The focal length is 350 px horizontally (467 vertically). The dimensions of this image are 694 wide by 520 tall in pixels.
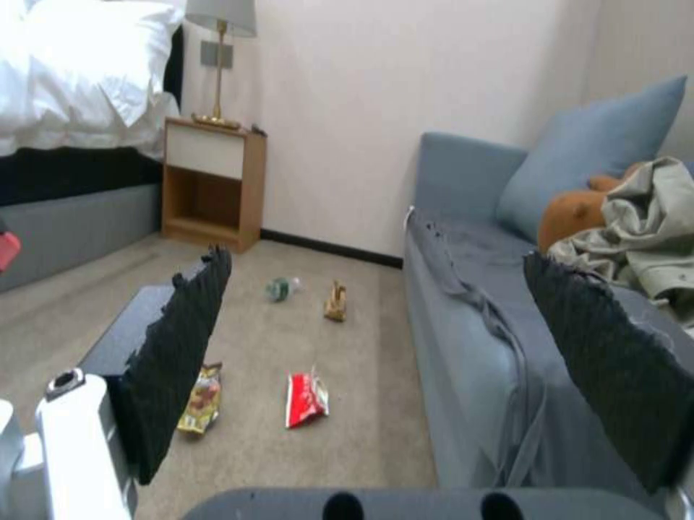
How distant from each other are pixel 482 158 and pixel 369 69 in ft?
2.218

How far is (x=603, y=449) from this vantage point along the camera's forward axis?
444 millimetres

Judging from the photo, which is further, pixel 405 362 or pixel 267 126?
pixel 267 126

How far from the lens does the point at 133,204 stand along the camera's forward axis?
60.89 inches

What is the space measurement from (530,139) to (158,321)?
2081 mm

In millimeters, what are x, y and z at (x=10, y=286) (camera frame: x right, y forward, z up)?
(-996, 1039, -56)

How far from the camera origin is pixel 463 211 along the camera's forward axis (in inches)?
69.07

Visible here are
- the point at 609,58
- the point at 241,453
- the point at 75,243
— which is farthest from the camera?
the point at 609,58

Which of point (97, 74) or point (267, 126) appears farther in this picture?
point (267, 126)

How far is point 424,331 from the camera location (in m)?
0.960

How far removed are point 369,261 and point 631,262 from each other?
1.355m

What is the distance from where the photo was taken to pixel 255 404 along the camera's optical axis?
32.76 inches

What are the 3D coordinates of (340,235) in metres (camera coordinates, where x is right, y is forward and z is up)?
(-0.043, 2.005, 0.108)

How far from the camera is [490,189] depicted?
1.727 m

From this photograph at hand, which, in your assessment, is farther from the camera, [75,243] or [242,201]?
[242,201]

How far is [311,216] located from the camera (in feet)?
6.564

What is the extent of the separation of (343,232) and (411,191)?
1.358 feet

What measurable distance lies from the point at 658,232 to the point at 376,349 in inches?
29.83

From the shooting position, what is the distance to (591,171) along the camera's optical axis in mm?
1133

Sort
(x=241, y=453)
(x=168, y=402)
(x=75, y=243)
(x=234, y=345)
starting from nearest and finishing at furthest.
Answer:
(x=168, y=402) → (x=241, y=453) → (x=234, y=345) → (x=75, y=243)

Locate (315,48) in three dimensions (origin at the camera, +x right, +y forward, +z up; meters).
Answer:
(-0.174, 1.866, 0.847)

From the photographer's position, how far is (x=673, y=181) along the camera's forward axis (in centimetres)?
74.2

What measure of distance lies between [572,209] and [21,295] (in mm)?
1551
